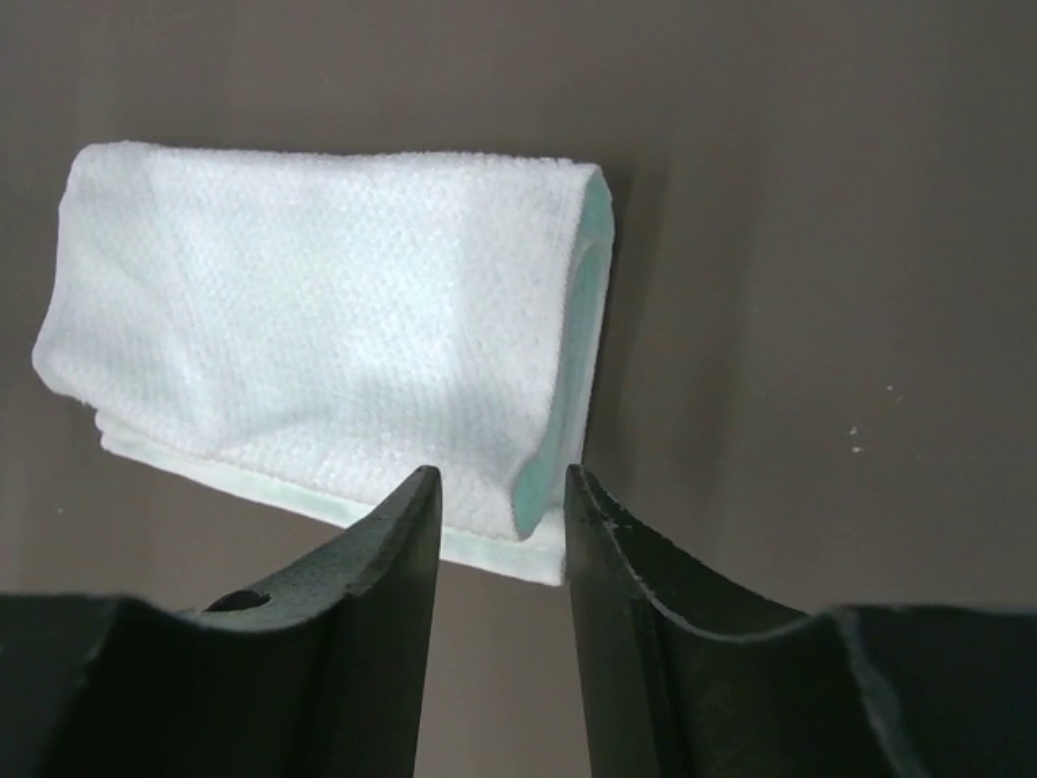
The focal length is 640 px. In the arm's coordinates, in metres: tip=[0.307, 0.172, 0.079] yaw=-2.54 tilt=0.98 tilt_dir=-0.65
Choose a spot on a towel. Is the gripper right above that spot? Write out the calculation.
Towel: at (289, 331)
Where the gripper would land: (588, 463)
Error right in the image ≈ -0.112 m
Error up in the image ≈ 0.047 m
Image right, in the arm's axes = (cos(yaw), sin(yaw)) = (cos(-2.54), sin(-2.54)) = (-0.824, -0.566)
Image up, in the arm's axes = (-sin(yaw), cos(yaw)) = (0.566, -0.824)
Move = error right × image right + error up × image up = -0.112 × (-0.824, -0.566) + 0.047 × (0.566, -0.824) = (0.119, 0.025) m
Goal = tip + move = (0.307, 0.172) + (0.119, 0.025) = (0.426, 0.197) m
Distance to move = √(0.119² + 0.025²) = 0.122 m
Lined up (within 0.02 m)? 0.122 ≥ 0.02, so no
